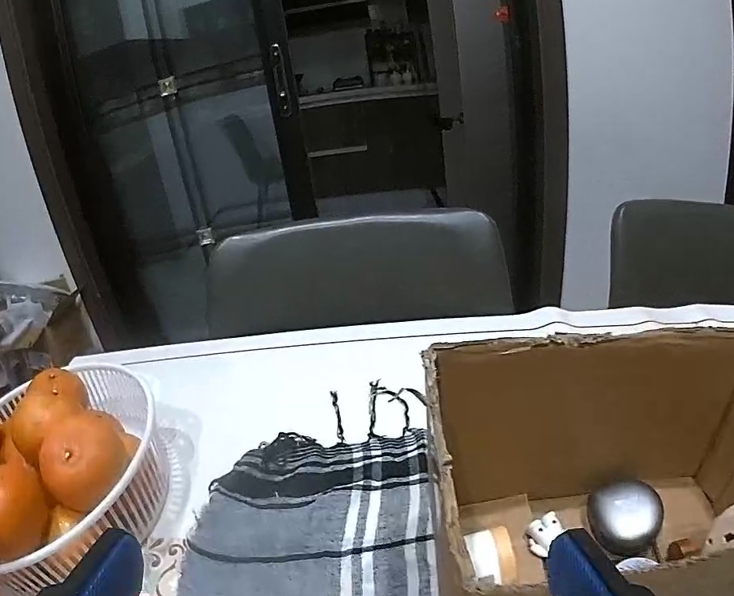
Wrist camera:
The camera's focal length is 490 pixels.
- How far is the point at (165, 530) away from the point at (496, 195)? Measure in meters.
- 1.459 meters or so.
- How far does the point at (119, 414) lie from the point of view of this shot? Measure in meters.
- 0.424 meters from the camera.
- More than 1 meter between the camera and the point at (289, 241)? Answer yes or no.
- No.
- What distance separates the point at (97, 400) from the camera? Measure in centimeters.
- The camera is 43.9 centimeters from the point at (97, 400).
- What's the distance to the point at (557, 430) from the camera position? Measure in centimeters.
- Its depth is about 28.9 centimeters.
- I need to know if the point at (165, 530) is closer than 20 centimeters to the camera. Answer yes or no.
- No.
